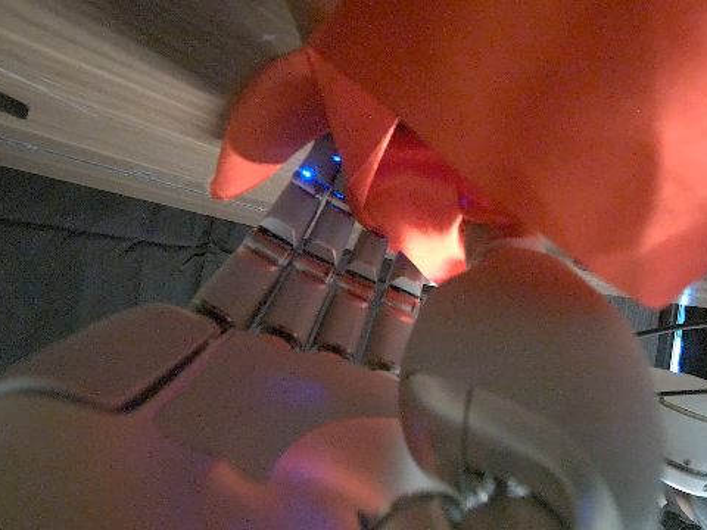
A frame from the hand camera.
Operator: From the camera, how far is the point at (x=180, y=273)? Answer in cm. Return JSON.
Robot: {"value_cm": 72}
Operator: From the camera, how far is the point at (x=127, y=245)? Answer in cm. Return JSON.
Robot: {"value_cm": 67}
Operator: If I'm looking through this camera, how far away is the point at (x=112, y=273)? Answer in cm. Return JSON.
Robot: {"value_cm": 66}
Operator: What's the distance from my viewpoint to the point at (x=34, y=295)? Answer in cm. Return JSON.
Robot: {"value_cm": 61}
